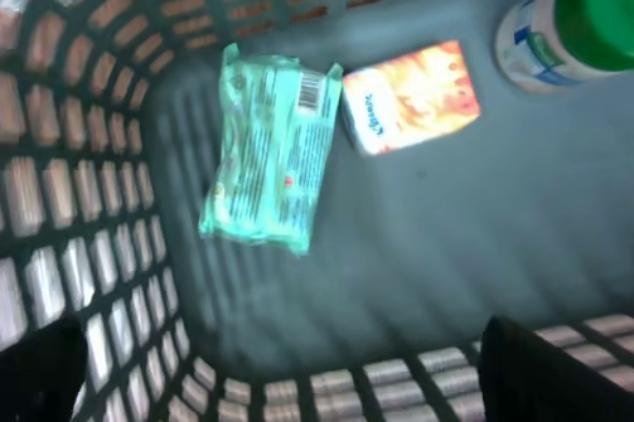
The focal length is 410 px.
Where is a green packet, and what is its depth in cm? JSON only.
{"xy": [271, 145], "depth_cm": 26.1}
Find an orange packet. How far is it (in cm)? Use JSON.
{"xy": [411, 95], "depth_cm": 25.6}
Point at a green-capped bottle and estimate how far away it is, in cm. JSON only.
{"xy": [581, 19], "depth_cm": 20.1}
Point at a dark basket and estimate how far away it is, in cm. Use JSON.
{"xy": [8, 195], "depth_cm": 15.0}
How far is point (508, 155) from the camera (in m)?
0.282
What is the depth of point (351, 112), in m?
0.259
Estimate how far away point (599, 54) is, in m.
0.204
